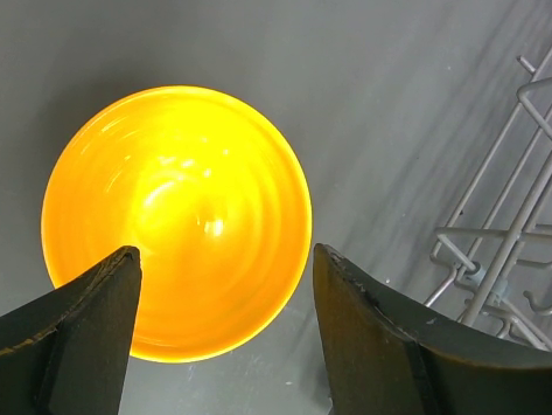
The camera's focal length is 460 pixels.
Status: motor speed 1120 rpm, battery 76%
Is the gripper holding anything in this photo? No, its two dark fingers are open and aren't gripping anything.
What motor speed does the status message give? 1120 rpm
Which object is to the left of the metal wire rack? A yellow-orange bowl is to the left of the wire rack.
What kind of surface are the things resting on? A plain grey surface
fingertips—the bowl located at (175,208) distance? 0.095 m
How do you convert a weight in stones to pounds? Multiply the number of stones by 14 to get pounds.
